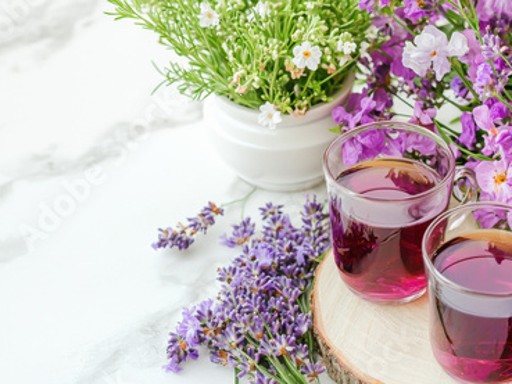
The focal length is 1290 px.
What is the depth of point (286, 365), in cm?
87.5
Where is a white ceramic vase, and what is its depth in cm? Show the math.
Pixel: (274, 146)
Opposite edges: (210, 139), (328, 144)
Span in the image = sqrt((328 - 210)^2 + (144 - 139)^2) = 118 px
Real span: about 8.8 cm
Depth = focal length * real span / span in the image = 1290 * 8.8 / 118 = 96.2 cm
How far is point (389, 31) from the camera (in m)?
0.947
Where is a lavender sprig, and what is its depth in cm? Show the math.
Pixel: (189, 229)
Opposite edges: (154, 248), (221, 208)
Span in the image = sqrt((221 - 154)^2 + (248 - 208)^2) = 78 px
Real span: about 5.8 cm
Depth = focal length * real span / span in the image = 1290 * 5.8 / 78 = 95.9 cm
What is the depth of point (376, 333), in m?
0.852
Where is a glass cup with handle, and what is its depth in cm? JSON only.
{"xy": [494, 290], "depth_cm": 80.3}
